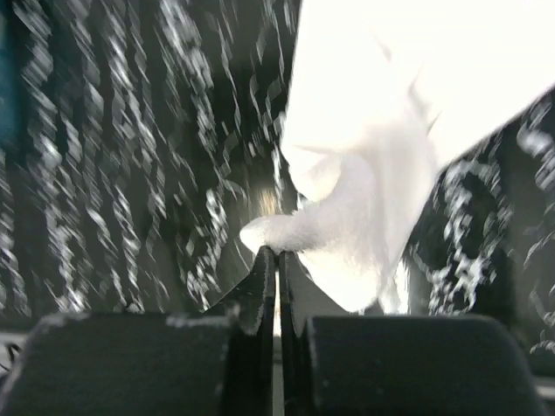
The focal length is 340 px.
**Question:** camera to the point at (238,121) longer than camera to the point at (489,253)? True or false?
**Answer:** True

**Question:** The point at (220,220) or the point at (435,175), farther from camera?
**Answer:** The point at (220,220)

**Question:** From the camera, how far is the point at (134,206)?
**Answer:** Approx. 52.7 cm

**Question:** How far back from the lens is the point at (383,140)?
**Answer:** Approx. 37.6 cm

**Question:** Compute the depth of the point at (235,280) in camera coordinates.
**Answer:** Approx. 48.5 cm

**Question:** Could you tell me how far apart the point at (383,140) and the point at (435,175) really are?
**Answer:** Approx. 7.3 cm

